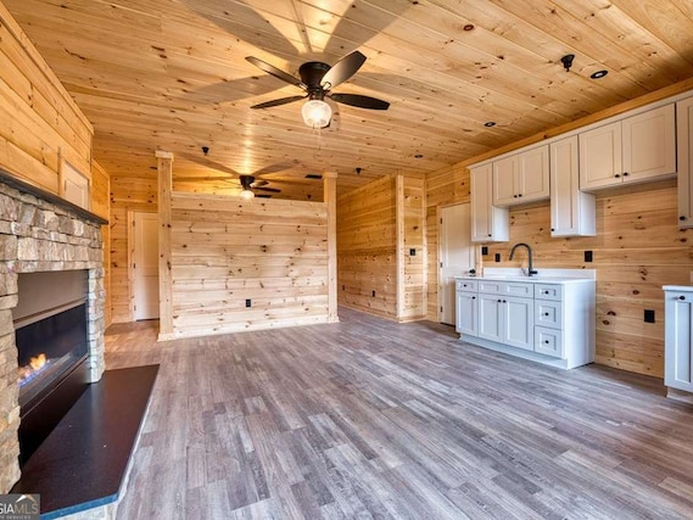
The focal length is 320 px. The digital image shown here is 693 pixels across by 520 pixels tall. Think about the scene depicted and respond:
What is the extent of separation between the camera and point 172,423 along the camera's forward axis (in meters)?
2.26

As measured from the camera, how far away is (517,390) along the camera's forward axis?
270 cm

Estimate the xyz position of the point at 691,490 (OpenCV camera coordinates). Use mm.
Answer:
(1676, 1119, 1520)

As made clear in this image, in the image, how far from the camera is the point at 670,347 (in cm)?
246

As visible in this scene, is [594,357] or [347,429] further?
[594,357]

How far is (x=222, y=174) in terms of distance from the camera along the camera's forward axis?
5.96 m

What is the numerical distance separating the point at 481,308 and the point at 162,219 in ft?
14.9

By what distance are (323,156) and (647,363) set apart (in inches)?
179

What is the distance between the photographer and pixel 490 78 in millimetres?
2726

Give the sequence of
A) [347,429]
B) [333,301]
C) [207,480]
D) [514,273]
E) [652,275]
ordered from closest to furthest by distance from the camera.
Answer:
[207,480], [347,429], [652,275], [514,273], [333,301]

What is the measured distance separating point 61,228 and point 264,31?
1.79m

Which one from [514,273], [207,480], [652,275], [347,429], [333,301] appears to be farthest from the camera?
[333,301]

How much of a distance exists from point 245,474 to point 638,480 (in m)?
2.03

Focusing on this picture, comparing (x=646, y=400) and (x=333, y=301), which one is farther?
(x=333, y=301)

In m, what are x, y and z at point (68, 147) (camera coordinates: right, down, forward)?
(-2.63, -1.06, 3.07)

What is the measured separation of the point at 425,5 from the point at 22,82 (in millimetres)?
2709

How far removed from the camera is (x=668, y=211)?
2.87 meters

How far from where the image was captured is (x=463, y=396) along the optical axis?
2.60m

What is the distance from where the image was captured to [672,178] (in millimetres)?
2805

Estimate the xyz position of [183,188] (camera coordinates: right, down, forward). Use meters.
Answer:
(-3.38, -1.49, 6.68)

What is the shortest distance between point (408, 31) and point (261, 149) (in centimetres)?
289

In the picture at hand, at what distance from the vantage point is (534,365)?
130 inches

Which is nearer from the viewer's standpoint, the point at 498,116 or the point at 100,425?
the point at 100,425
